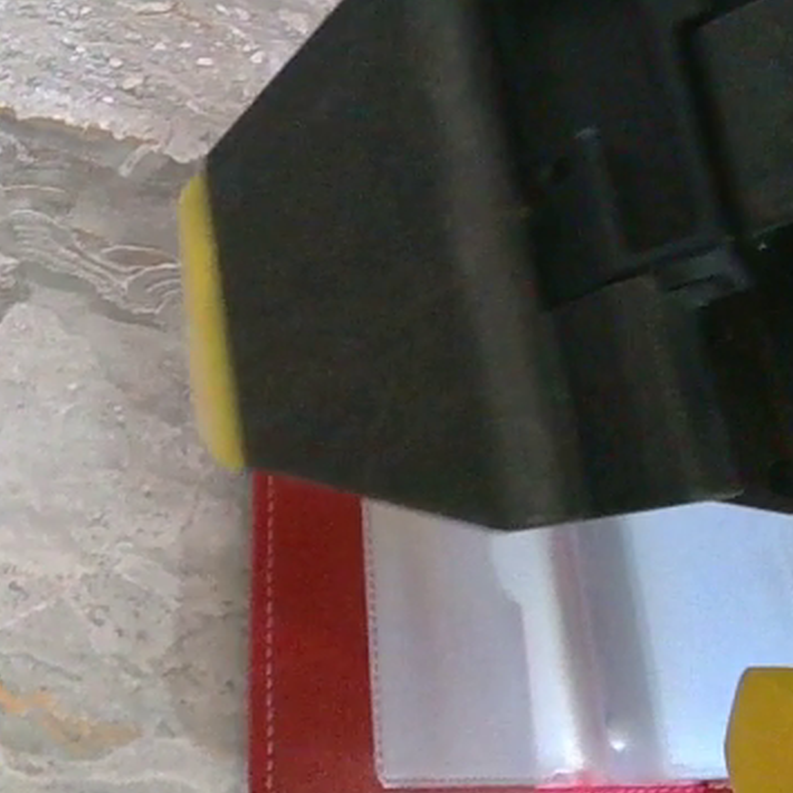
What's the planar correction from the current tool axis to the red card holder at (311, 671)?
9 millimeters to the left, then 57 millimeters down

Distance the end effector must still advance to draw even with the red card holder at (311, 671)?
66 millimeters

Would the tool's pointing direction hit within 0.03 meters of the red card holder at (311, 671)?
No

